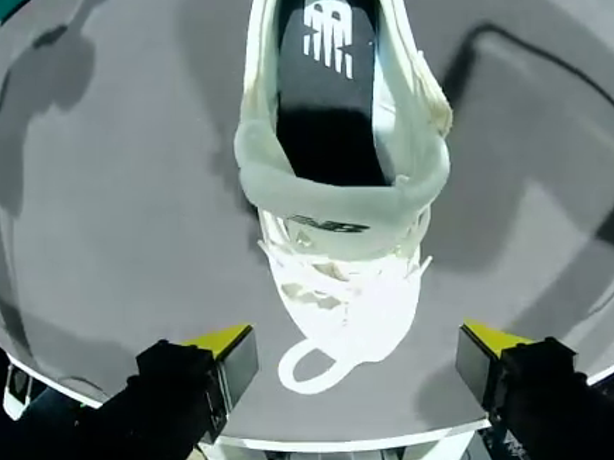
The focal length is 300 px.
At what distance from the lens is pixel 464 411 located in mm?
299

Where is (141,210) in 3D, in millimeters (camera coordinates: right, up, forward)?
(-150, 16, 239)

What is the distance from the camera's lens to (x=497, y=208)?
0.219 meters

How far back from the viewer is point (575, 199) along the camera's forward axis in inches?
8.19

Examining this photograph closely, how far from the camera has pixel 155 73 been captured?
20.4 centimetres

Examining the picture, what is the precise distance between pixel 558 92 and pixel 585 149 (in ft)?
0.224

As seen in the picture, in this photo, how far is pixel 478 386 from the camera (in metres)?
0.074

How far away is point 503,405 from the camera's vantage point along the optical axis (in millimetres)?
57

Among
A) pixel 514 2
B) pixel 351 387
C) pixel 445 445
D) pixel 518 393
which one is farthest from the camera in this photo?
pixel 445 445

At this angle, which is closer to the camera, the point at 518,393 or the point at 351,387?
the point at 518,393

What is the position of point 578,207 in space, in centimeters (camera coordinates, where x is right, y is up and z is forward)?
(27.2, 2.2, 21.0)

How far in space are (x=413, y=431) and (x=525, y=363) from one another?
351 millimetres

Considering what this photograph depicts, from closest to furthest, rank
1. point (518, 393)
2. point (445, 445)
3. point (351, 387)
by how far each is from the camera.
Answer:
point (518, 393) < point (351, 387) < point (445, 445)

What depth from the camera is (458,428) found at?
1.029 feet

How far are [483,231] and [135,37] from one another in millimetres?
357

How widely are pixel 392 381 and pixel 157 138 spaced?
325 mm

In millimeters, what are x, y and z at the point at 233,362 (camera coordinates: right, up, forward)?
(-26, -43, 90)

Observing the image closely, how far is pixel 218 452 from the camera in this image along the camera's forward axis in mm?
692

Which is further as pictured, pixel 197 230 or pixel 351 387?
pixel 351 387

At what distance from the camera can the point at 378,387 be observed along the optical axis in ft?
0.932

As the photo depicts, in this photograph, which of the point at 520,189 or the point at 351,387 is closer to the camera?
the point at 520,189

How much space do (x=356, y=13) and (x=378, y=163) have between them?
97 mm

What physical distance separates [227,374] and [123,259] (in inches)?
9.13
